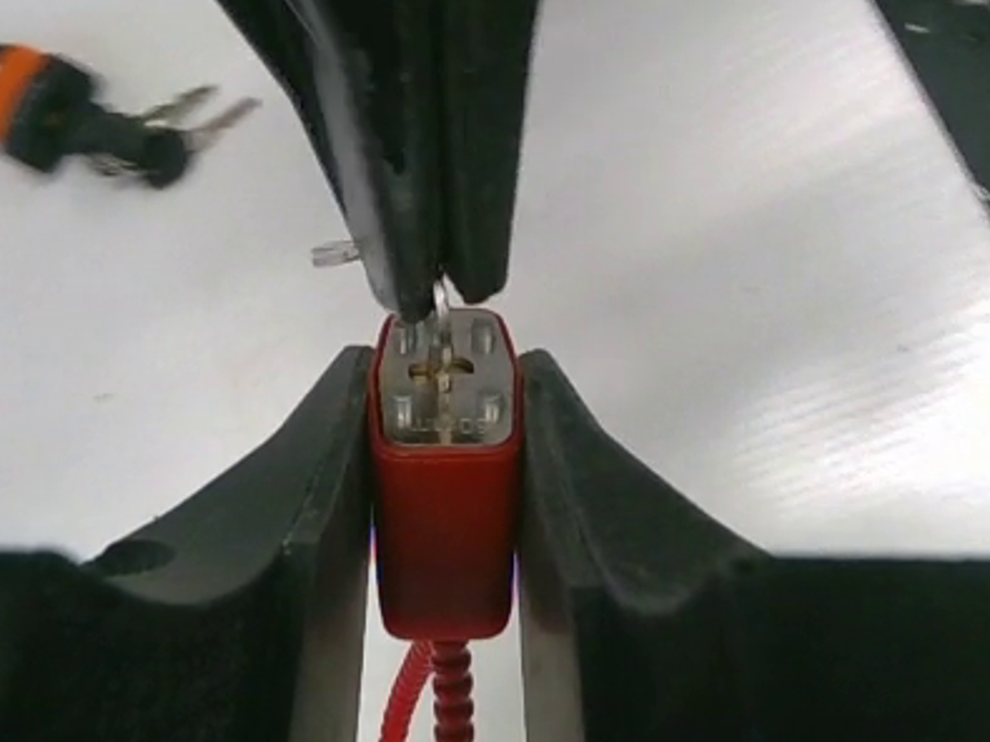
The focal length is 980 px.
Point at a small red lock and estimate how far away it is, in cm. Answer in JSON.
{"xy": [444, 382], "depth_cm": 11.8}
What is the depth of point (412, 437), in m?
0.11
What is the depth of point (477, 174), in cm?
9.9
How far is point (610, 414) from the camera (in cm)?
28.9
